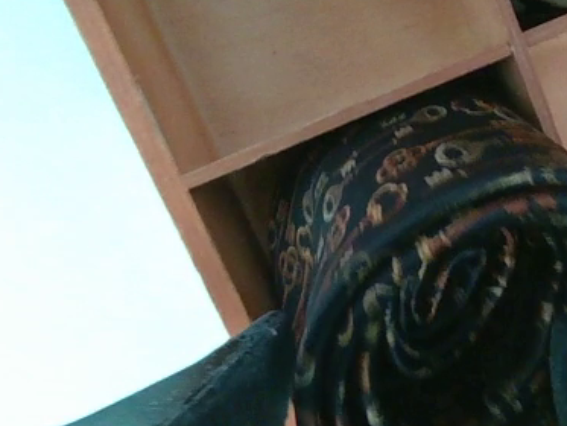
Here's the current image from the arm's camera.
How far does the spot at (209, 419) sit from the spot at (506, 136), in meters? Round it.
0.08 meters

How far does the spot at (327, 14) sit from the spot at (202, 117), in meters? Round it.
0.05 meters

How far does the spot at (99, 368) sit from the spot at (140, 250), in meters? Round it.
0.04 meters

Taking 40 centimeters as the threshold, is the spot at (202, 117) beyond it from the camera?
nope

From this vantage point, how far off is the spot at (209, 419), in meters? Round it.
0.10 meters

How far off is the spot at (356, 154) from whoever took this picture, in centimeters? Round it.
14 centimeters

